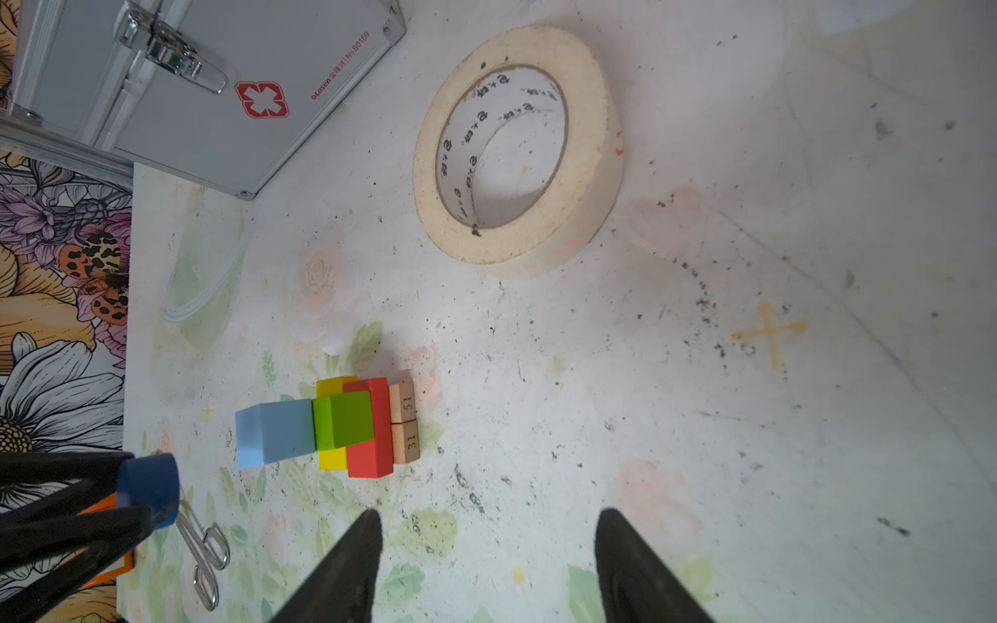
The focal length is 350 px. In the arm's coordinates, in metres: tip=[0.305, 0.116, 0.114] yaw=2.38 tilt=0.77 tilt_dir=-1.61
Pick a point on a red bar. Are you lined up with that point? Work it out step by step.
Red bar: pixel (372, 455)
Going straight down, the gripper lands at: (594, 446)
Offset right in the image ≈ -0.134 m
Offset up in the image ≈ -0.014 m
Image right, in the arm's axes = (cos(yaw), sin(yaw)) = (cos(2.38), sin(2.38)) = (-0.724, 0.690)
Image up, in the arm's axes = (-sin(yaw), cos(yaw)) = (-0.690, -0.724)
Move = offset right · image right + offset up · image up = -0.134 · (-0.724, 0.690) + (-0.014) · (-0.690, -0.724) = (0.107, -0.082) m
Target = tip + move = (0.305, 0.116) + (0.107, -0.082) = (0.412, 0.034) m
Distance to move = √(0.107² + (-0.082)²) = 0.135 m
Lined up (within 0.02 m)? 0.135 ≥ 0.02, so no
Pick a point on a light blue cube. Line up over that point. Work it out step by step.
Light blue cube: pixel (275, 427)
Going straight down, the gripper lands at: (594, 446)
Offset right in the image ≈ -0.150 m
Offset up in the image ≈ 0.009 m
Image right, in the arm's axes = (cos(yaw), sin(yaw)) = (cos(2.38), sin(2.38)) = (-0.724, 0.690)
Image up, in the arm's axes = (-sin(yaw), cos(yaw)) = (-0.690, -0.724)
Move = offset right · image right + offset up · image up = -0.150 · (-0.724, 0.690) + 0.009 · (-0.690, -0.724) = (0.102, -0.110) m
Target = tip + move = (0.305, 0.116) + (0.102, -0.110) = (0.407, 0.006) m
Distance to move = √(0.102² + (-0.110)²) = 0.150 m
Already lined up (within 0.02 m)? 0.150 ≥ 0.02, so no
